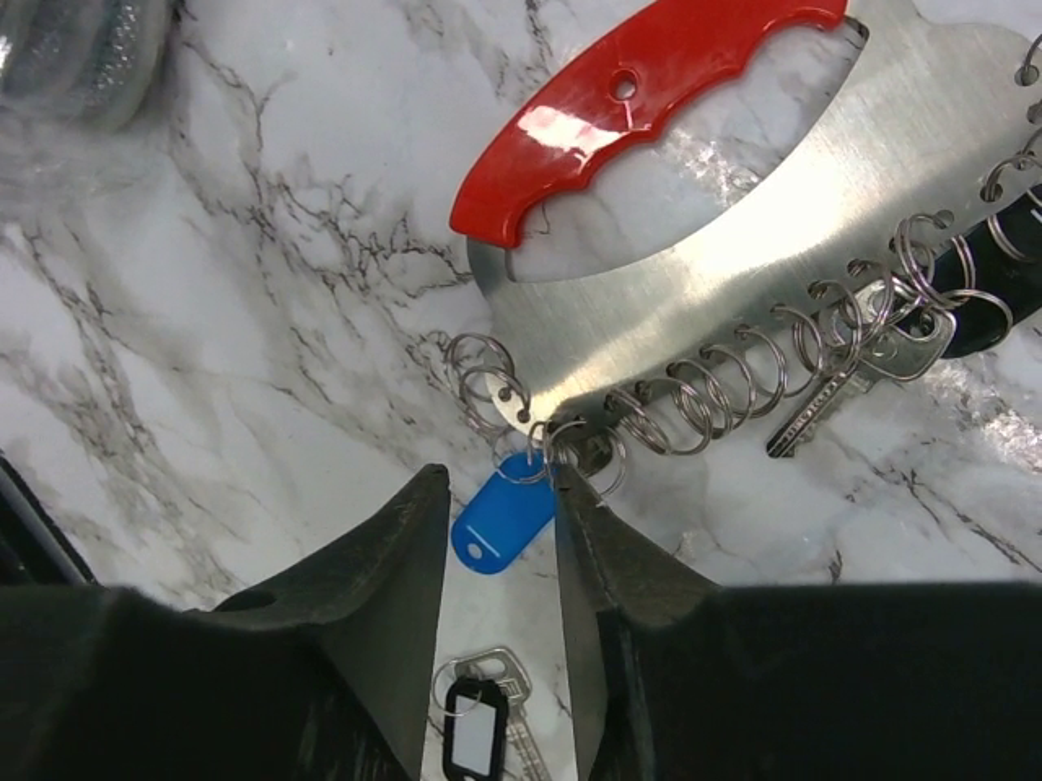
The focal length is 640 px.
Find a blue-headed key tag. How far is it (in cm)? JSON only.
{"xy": [508, 513], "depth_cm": 19.6}
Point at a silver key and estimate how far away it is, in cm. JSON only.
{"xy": [515, 682], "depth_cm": 21.0}
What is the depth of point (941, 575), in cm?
16.0
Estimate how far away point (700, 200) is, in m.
0.167
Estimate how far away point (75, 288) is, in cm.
25.8
